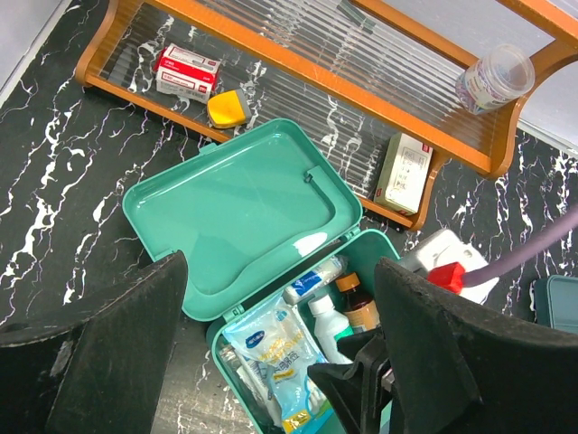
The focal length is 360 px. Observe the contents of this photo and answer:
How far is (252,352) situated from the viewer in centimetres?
37.9

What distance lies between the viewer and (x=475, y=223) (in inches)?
22.78

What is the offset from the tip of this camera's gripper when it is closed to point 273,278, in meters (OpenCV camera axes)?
(-0.007, 0.038, 0.191)

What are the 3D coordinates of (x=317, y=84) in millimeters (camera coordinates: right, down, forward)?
(35, -137, 358)

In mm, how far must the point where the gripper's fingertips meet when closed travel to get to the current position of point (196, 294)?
207

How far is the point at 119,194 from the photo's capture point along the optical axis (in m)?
0.429

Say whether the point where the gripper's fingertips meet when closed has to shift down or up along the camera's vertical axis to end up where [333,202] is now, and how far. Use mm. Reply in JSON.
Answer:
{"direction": "up", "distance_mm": 37}

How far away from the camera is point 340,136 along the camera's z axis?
53.7cm

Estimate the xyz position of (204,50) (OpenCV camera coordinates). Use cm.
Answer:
(-11.1, -24.1, 50.2)

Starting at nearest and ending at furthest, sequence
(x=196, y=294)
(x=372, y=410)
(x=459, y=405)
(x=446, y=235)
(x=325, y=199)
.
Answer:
(x=459, y=405) → (x=446, y=235) → (x=372, y=410) → (x=196, y=294) → (x=325, y=199)

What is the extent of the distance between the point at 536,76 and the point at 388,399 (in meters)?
0.388

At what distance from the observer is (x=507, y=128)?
1.312ft

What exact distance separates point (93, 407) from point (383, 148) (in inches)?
21.21

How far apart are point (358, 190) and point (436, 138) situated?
15.9cm

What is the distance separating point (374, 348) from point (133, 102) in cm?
39.2

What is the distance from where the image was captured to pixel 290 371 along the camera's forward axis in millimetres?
375

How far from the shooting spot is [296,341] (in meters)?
0.398

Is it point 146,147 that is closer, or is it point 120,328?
point 120,328

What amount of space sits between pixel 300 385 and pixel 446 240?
9.65 inches

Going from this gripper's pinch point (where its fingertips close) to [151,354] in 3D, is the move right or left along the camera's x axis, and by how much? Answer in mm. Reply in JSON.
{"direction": "left", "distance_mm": 40}

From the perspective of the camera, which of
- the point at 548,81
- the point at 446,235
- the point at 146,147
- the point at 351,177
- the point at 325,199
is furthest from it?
the point at 548,81

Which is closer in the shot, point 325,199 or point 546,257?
point 325,199

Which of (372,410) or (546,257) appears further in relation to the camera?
(546,257)

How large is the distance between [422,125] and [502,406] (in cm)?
36.4

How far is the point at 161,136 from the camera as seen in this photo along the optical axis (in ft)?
1.506

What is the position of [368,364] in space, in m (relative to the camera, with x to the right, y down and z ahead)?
(0.053, 0.090, 0.217)

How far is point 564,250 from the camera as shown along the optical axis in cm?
62.4
